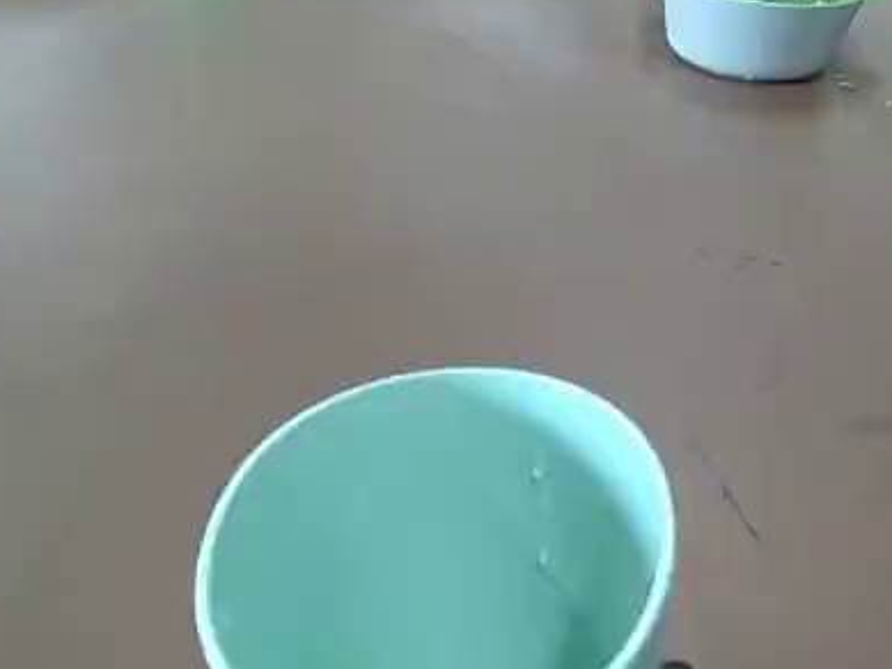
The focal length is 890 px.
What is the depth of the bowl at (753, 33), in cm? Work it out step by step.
Actual size ~ 10.1 cm
Edges: (663, 6), (836, 51)
Size in pixels = sqrt((836 - 663)**2 + (51 - 6)**2) = 179 px
Distance from the camera = focal length * actual size / size in pixels = 890 * 10.1 / 179 = 50.2 cm
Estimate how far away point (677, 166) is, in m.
0.414
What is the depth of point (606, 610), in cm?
15.6
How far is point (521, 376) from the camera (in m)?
0.144
